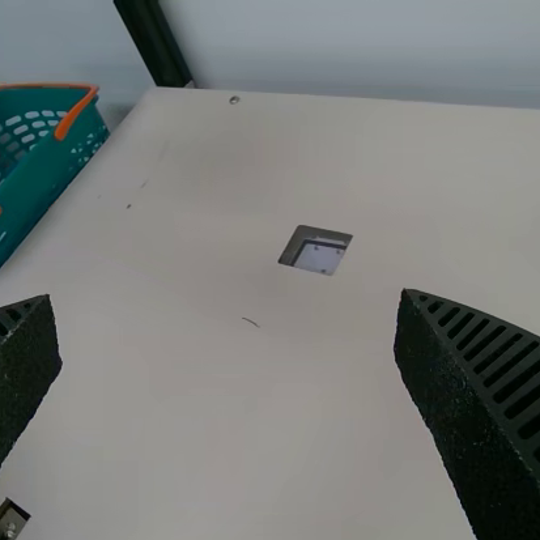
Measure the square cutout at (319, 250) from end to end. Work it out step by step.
True size ≈ 5.8 cm
Endpoints: (289, 243), (343, 256)
Apparent size = √((343 − 289)² + (256 − 243)²) = 56 px
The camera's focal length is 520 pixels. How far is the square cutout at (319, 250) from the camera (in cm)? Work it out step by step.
Distance from the camera = focal length × true size ÷ apparent size = 520 × 5.8 ÷ 56 = 53.9 cm
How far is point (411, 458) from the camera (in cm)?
38.0
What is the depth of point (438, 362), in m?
0.091
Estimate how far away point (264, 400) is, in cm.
44.3
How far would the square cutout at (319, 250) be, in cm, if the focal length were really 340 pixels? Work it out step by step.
Distance from the camera = focal length × true size ÷ apparent size = 340 × 5.8 ÷ 56 = 35.2 cm
